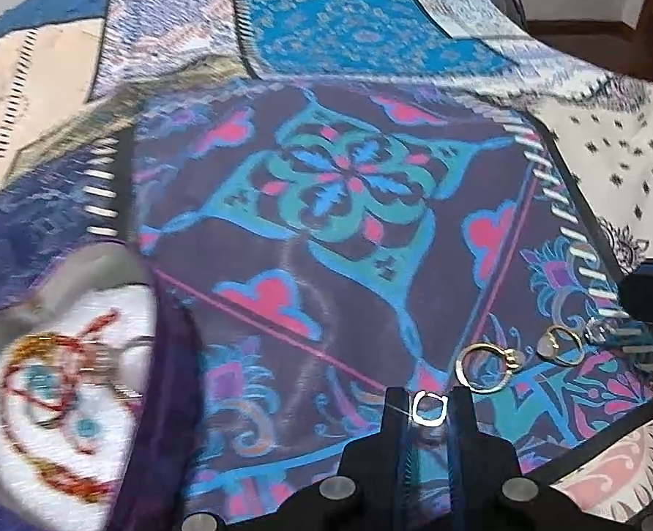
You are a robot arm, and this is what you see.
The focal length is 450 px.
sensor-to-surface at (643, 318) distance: 12.6 centimeters.
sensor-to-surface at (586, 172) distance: 19.2 centimeters.
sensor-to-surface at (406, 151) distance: 19.7 centimeters.
